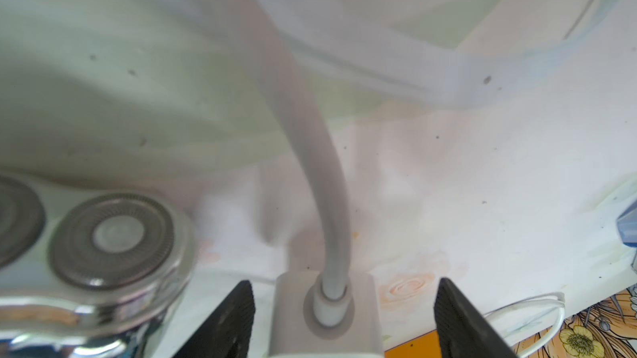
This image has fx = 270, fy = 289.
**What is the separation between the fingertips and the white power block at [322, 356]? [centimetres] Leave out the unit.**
1.8

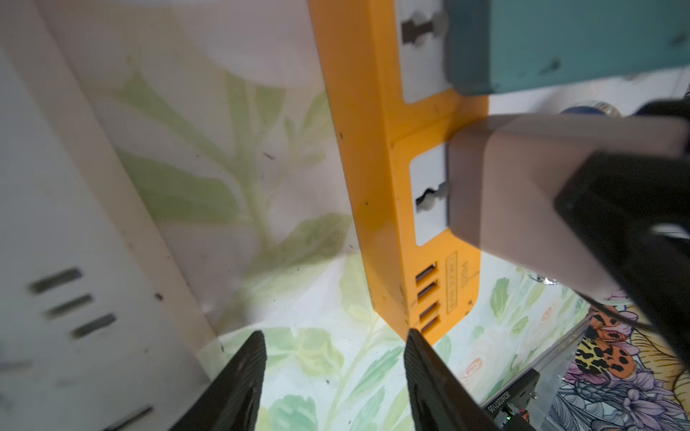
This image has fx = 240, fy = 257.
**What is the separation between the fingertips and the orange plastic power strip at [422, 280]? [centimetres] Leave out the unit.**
4.4

